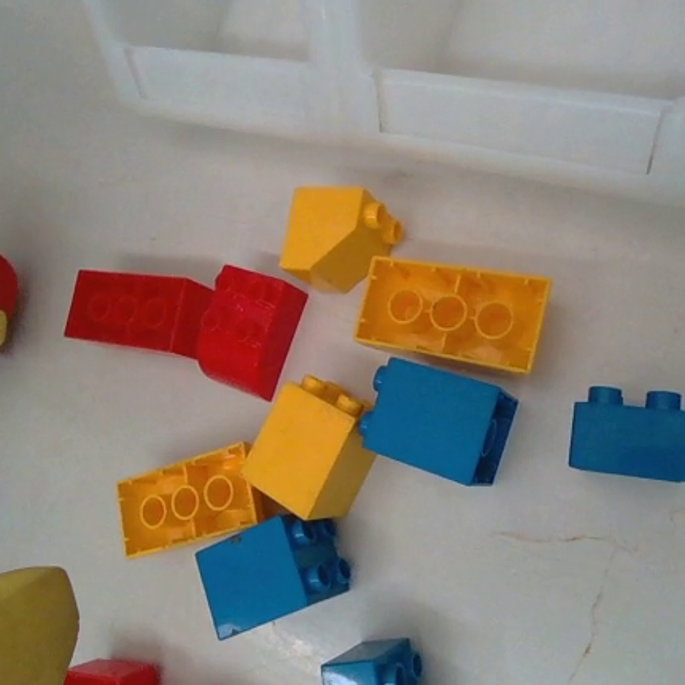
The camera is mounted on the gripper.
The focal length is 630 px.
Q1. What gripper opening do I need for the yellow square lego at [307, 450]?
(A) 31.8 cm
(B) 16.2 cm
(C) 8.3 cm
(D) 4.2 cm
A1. D

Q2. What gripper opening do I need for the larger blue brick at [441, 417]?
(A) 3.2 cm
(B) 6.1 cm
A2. A

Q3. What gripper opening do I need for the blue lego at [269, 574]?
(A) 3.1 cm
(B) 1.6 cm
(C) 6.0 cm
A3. A

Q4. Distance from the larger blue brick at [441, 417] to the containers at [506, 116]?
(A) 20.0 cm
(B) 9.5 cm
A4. B

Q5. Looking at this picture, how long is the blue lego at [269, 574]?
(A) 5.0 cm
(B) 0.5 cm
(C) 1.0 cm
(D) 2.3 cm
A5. A

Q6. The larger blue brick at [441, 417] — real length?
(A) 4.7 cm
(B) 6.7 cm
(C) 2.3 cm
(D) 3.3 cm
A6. A

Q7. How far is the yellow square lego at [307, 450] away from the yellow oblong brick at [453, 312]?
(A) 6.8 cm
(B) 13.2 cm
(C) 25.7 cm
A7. A

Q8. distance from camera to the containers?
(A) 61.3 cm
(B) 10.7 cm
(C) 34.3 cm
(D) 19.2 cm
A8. D

